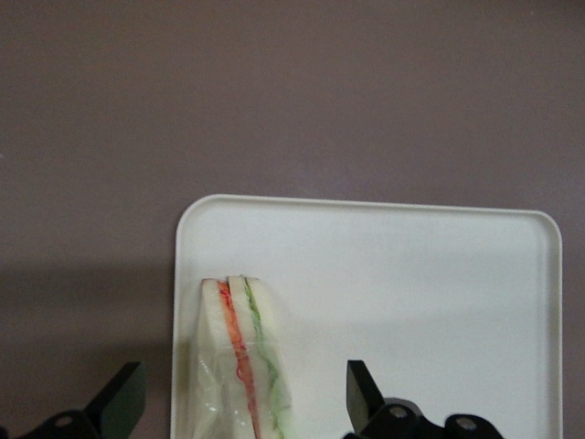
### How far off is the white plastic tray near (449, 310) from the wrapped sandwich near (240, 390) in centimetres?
19.8

